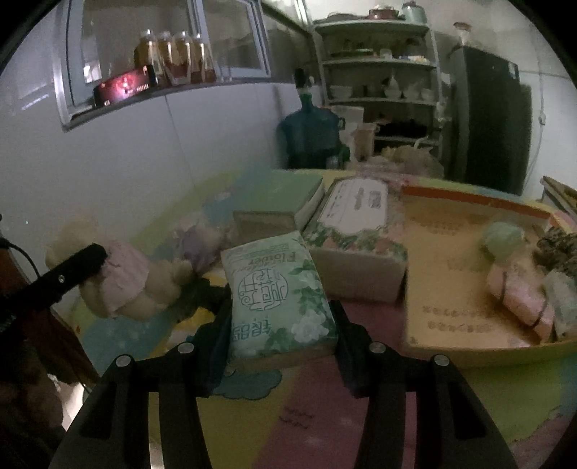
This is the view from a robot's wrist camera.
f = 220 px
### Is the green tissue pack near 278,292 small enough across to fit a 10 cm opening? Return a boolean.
True

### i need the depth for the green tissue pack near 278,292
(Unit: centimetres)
10.2

